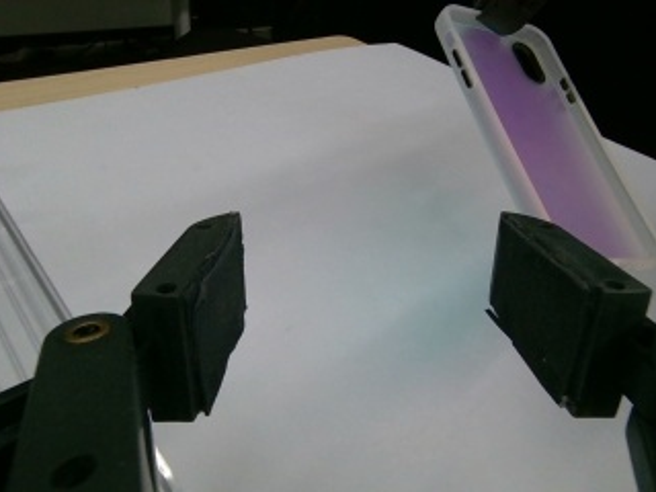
* **the surface at column 144, row 167 range from camera (m):** 0.328
* **distance the surface at column 144, row 167 to the surface at column 505, row 76 (m):** 0.250
* **depth reading for the surface at column 46, row 197 (m):** 0.289
* **camera-to-surface at column 493, row 404 distance (m):** 0.223
* **further back: the surface at column 236, row 132 or the surface at column 445, row 378:** surface at column 236, row 132
